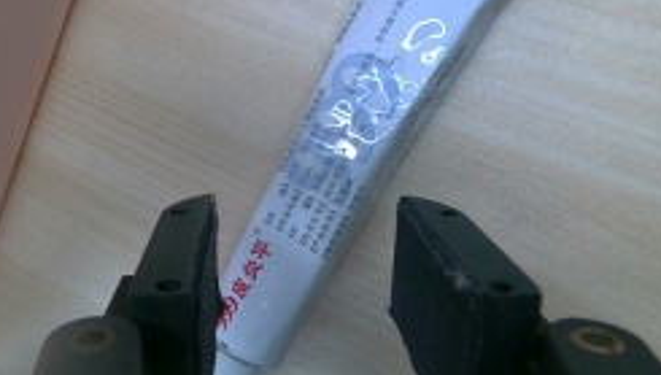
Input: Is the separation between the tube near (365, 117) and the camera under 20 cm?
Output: Yes
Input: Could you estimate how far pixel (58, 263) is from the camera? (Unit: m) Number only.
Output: 0.150
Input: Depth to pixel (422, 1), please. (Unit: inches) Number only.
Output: 4.8
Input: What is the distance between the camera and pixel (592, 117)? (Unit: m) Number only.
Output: 0.132
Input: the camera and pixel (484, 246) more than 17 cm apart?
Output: No
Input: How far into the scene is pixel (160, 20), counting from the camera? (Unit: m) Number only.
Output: 0.140
